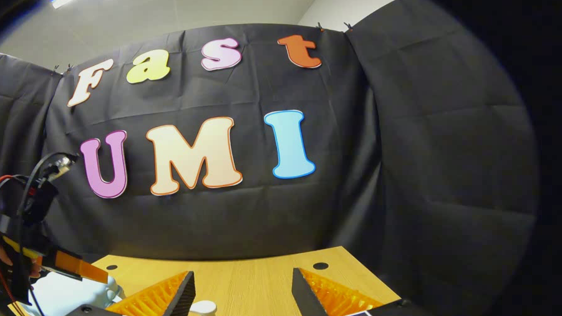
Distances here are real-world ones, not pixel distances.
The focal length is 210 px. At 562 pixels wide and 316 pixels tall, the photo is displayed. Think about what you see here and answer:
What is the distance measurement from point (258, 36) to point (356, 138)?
826mm

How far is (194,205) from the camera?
0.691 meters

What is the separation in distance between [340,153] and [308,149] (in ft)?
0.483

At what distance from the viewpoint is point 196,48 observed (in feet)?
2.880

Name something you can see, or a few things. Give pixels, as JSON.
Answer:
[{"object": "suitcase", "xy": [62, 295]}]

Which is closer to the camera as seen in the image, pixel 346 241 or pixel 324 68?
pixel 346 241

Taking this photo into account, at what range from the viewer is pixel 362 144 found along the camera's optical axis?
87.8cm

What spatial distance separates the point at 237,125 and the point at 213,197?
0.339m

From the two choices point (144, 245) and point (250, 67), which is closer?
point (144, 245)

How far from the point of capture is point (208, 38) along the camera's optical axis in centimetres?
91.0

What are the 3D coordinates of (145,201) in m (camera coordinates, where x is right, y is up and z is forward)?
(-0.542, -0.187, 0.655)

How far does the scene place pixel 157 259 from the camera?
644 millimetres

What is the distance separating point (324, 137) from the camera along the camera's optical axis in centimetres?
83.9

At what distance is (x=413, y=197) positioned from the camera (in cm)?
70.4

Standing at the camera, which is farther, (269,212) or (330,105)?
(330,105)

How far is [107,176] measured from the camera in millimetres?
637

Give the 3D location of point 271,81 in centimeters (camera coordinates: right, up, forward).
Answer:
(-2.9, 41.0, 88.1)

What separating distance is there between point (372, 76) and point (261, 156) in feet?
2.601
